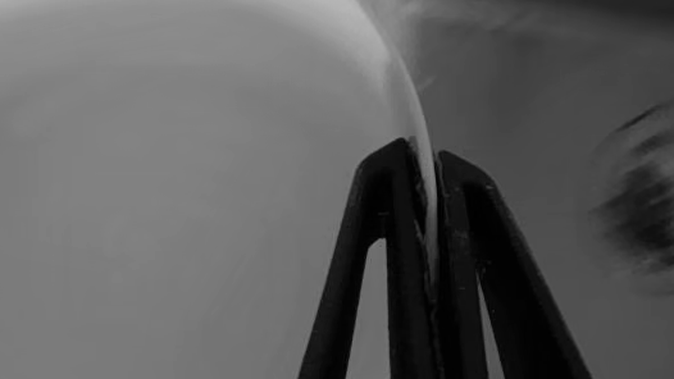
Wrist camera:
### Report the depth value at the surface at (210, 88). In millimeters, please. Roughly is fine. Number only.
180

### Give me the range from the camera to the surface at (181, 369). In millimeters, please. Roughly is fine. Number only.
190

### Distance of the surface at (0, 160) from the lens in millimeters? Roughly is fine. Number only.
184

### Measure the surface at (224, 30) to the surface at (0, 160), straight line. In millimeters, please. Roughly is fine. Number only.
59

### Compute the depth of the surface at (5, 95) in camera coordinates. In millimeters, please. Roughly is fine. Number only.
182

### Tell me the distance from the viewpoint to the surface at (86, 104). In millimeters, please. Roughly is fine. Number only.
183

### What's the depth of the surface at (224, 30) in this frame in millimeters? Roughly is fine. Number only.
174

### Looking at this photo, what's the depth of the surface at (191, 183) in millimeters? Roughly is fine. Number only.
186

